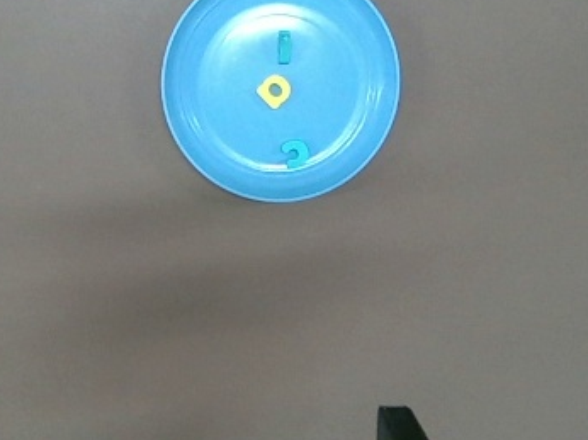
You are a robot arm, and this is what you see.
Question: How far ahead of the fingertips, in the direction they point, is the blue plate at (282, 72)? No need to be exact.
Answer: 0.40 m.

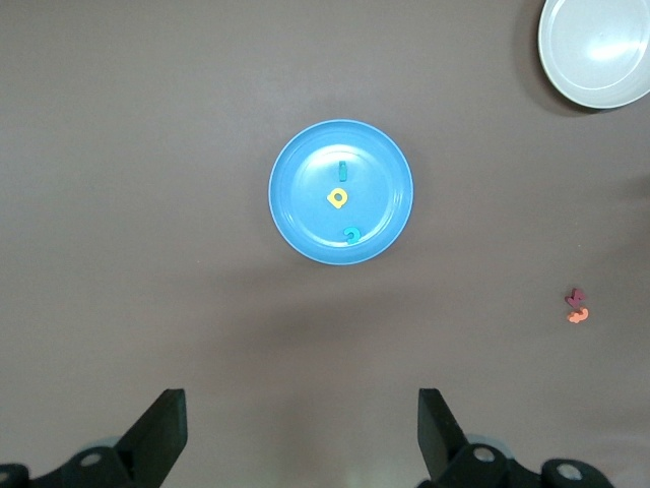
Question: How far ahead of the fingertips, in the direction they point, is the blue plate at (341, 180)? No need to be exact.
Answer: 0.40 m.

